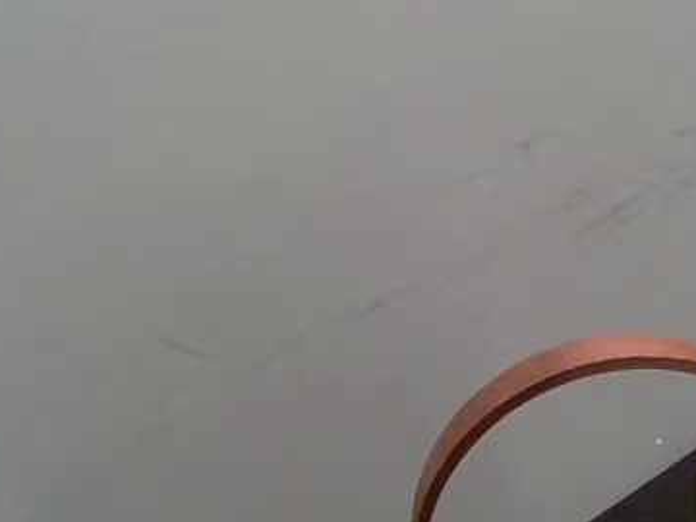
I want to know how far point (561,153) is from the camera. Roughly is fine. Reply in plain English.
42 cm.
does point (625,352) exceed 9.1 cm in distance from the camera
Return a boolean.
True
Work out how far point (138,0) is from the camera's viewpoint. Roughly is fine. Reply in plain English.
Close to 37 cm.
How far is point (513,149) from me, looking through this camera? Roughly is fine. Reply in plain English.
Roughly 42 cm.
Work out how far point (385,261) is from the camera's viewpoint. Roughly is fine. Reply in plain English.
It's 41 cm away.
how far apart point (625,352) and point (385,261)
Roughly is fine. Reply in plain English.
My estimate is 21 cm.
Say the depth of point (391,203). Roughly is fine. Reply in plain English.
Its depth is about 41 cm.
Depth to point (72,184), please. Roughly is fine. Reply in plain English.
Maybe 38 cm.
